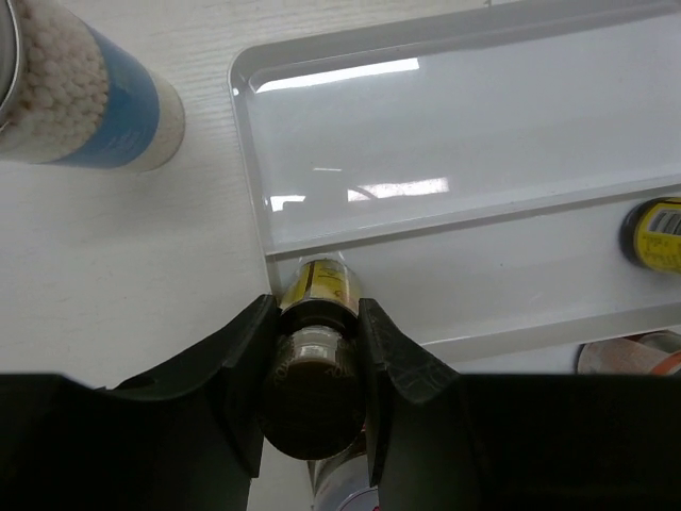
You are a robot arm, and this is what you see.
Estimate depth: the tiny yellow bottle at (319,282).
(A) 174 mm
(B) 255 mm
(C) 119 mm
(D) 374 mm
A
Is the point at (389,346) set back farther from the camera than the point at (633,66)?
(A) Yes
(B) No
B
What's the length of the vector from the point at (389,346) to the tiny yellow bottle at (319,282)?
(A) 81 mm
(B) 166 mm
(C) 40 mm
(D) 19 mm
A
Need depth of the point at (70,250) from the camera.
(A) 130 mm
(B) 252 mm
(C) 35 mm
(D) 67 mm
B
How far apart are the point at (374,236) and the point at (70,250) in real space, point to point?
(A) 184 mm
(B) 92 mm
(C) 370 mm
A
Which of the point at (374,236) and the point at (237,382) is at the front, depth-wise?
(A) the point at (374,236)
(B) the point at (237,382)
B
